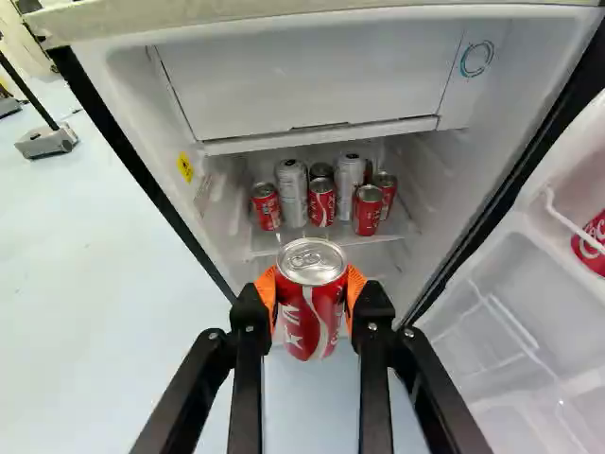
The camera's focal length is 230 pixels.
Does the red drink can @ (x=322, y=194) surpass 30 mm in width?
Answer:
Yes.
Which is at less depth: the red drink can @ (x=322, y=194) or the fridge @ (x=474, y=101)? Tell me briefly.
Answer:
Depth-wise, of the red drink can @ (x=322, y=194) and the fridge @ (x=474, y=101), the nearer is the fridge.
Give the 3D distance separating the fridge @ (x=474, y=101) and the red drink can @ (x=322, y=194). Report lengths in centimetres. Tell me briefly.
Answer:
The Euclidean distance from the fridge @ (x=474, y=101) to the red drink can @ (x=322, y=194) measures 26.6 cm.
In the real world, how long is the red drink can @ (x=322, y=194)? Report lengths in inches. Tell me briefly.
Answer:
Measured end to end, the red drink can @ (x=322, y=194) is approximately 4.0 in.
